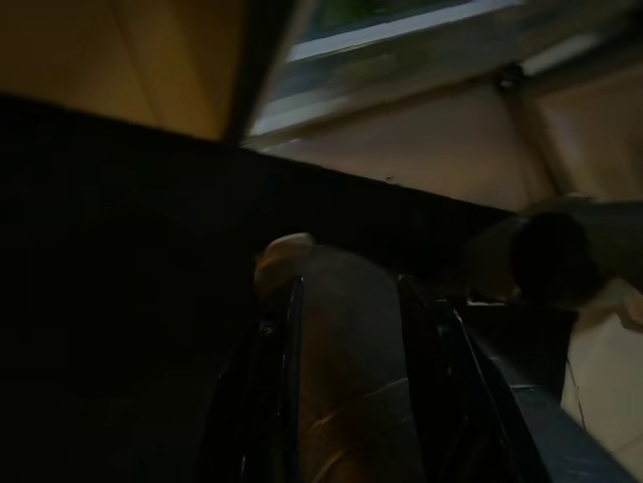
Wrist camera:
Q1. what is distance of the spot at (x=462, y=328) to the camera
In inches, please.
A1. 3.4 inches

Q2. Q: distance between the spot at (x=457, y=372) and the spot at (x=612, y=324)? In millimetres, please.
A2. 917 millimetres

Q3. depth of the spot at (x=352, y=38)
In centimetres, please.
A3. 41.5 centimetres

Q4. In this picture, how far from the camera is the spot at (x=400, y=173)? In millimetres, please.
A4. 633 millimetres

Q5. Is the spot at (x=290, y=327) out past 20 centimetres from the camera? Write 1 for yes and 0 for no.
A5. 0

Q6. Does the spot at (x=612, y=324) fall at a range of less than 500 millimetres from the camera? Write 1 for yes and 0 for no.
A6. 0

